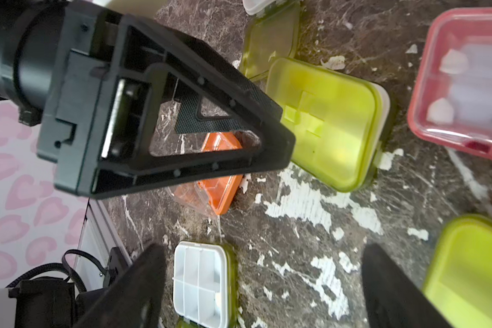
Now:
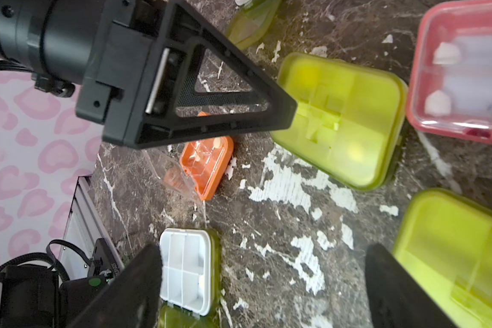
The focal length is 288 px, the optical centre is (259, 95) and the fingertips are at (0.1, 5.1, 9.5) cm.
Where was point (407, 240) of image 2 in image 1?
[441, 270]
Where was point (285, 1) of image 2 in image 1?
[299, 8]
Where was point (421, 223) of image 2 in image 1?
[456, 252]
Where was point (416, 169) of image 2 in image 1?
[447, 190]
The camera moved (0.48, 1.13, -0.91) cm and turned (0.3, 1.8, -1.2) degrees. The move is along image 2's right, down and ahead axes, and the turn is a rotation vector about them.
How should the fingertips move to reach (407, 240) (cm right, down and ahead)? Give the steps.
Match in image 1: (441, 270)
Lens distortion: small
With the camera's turn undone = (441, 270) rotated by (-0.3, -1.8, 1.2) degrees = (426, 272)
Shift in y = 272 - 240 = 32 px
Pixels from centre = 272 - 95 = 177 px
Depth = (focal length * move down - pixels from centre * move ahead) / shift = (288 * 1.13 - 177 * (-0.91)) / 32 = (325.44 - (-161.07)) / 32 = 486.51 / 32 = 15.2 cm
Right of the camera ~ 7.8 cm
Down from the camera ~ 7.2 cm
Offset = (right, down, depth) - fingertips = (7.8, 7.2, 15.2) - (0.1, 5.1, 9.5) = (7.7, 2.1, 5.7) cm
Between the fingers? no
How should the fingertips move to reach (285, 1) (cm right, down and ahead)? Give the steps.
Match in image 1: (299, 8)
Lens distortion: small, but non-square pixels can throw off triangulation
Depth by eye ~ 27.9 cm
Right of the camera ~ 2.5 cm
Down from the camera ~ -8.5 cm
Offset = (right, down, depth) - fingertips = (2.5, -8.5, 27.9) - (0.1, 5.1, 9.5) = (2.4, -13.6, 18.4) cm
Between the fingers? no
